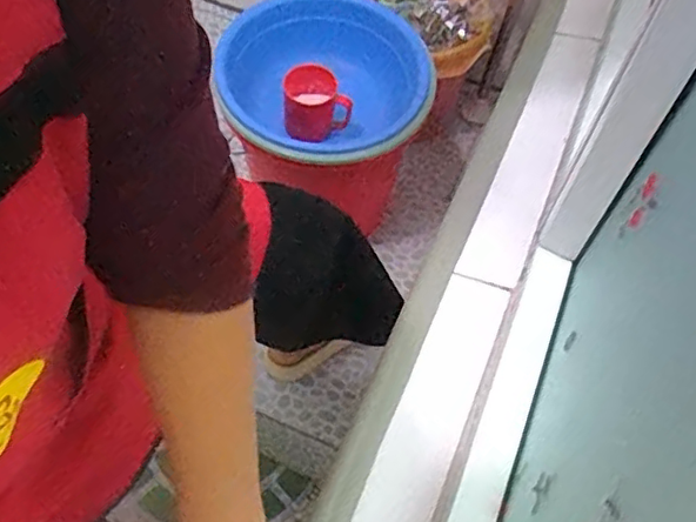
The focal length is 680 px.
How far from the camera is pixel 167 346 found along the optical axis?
0.401 m

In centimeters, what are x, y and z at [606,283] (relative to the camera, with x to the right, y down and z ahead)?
(20.3, 1.8, 54.7)

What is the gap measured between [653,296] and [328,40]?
2.724ft

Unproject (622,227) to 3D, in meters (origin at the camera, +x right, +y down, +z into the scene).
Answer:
(0.209, -0.026, 0.531)

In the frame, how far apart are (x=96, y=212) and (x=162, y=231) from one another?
1.32 inches

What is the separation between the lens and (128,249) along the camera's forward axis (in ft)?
1.109

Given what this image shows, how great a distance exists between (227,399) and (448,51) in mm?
974

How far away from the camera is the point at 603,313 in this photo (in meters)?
0.548

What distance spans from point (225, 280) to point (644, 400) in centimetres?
35.7

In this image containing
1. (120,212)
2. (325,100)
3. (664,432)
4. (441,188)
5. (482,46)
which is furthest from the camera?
(441,188)

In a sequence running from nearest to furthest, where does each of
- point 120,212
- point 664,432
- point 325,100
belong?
point 120,212, point 664,432, point 325,100

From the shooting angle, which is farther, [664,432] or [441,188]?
[441,188]

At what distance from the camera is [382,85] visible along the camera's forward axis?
1.151 metres

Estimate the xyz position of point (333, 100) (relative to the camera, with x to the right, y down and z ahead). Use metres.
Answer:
(-0.024, -0.258, 1.089)

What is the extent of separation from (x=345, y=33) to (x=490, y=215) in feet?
1.380

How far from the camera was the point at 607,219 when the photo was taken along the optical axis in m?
0.552

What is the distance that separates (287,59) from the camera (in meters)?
1.212

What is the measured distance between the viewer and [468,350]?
2.546 ft

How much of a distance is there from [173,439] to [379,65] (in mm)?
871

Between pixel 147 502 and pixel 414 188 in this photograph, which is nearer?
pixel 147 502

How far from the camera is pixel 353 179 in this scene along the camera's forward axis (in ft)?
4.276

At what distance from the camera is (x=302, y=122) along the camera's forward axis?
1082mm

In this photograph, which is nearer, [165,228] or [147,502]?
[165,228]
